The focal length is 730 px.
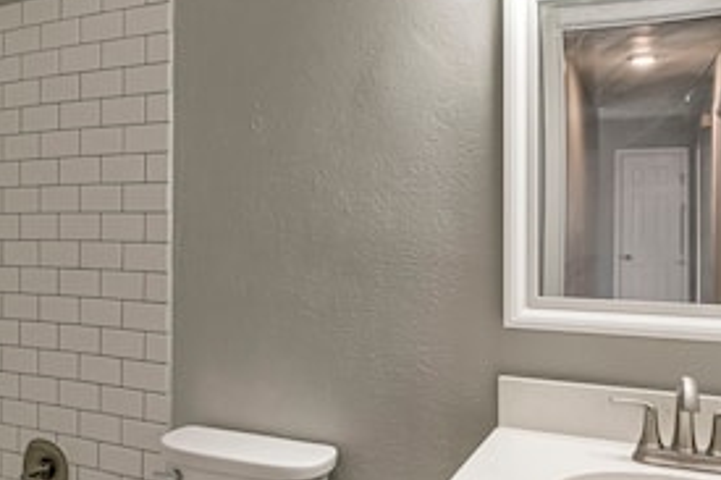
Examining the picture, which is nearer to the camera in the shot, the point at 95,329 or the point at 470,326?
the point at 470,326

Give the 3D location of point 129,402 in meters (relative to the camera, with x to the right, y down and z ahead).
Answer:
(-0.64, 0.44, 1.93)

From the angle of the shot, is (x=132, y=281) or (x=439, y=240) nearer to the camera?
(x=439, y=240)

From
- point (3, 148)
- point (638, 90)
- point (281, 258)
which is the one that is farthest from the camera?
point (3, 148)

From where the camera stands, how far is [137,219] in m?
1.91

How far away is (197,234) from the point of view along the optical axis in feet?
6.09

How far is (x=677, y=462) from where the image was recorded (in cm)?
135

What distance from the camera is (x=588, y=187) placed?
1.52 meters

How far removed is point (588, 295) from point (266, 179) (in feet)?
2.55

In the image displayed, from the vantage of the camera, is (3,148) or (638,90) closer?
(638,90)

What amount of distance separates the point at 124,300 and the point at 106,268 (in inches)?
4.2

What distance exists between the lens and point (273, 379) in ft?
5.86

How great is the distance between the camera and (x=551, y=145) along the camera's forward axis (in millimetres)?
1540

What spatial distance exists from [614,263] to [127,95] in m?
1.28

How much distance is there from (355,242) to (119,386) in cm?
80

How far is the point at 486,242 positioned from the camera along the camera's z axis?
159 cm

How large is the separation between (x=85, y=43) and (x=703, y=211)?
1.59m

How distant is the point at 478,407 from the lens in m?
1.60

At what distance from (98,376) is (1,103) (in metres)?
0.89

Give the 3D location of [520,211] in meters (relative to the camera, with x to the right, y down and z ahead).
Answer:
(0.31, -0.06, 1.54)

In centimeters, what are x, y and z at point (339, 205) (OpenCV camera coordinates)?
(-6, -8, 171)

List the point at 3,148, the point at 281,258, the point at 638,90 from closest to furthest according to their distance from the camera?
1. the point at 638,90
2. the point at 281,258
3. the point at 3,148

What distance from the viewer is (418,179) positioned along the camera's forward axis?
1637 millimetres
